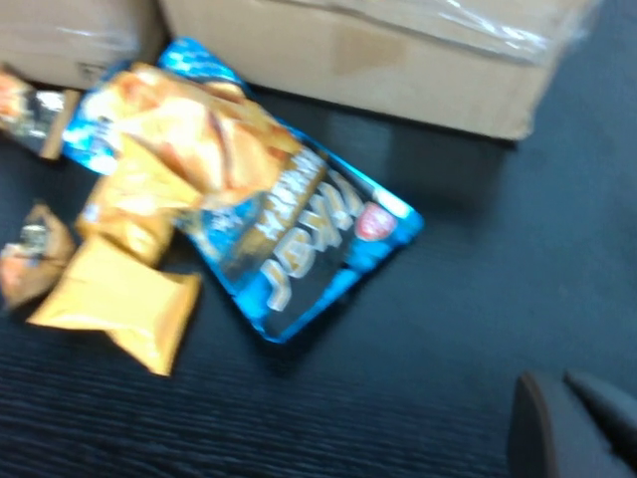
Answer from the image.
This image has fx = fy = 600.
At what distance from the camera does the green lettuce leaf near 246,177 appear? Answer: I can't answer that: there isn't a green lettuce leaf in the photo.
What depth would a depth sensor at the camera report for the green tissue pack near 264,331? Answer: I can't spot any green tissue pack.
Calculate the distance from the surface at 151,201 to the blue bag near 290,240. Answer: 99 millimetres
